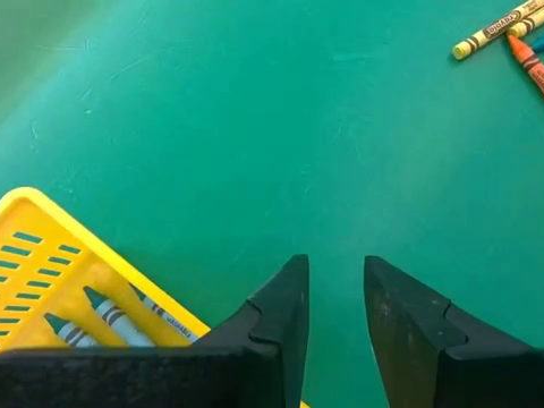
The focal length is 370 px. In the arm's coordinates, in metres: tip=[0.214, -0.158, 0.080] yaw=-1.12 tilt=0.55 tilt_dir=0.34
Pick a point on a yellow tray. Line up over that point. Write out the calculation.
Yellow tray: at (17, 272)
Going straight down, the gripper lands at: (313, 275)
Error right in the picture ≈ -0.133 m
Error up in the picture ≈ 0.001 m
Picture right, in the arm's axes = (cos(yaw), sin(yaw)) = (cos(-1.12), sin(-1.12)) = (0.436, -0.900)
Picture up, in the arm's axes = (-sin(yaw), cos(yaw)) = (0.900, 0.436)
Move = error right × picture right + error up × picture up = -0.133 × (0.436, -0.900) + 0.001 × (0.900, 0.436) = (-0.057, 0.120) m
Goal = tip + move = (0.214, -0.158) + (-0.057, 0.120) = (0.157, -0.038) m
Distance to move = √((-0.057)² + 0.120²) = 0.133 m
Already lined up (within 0.02 m)? 0.133 ≥ 0.02, so no
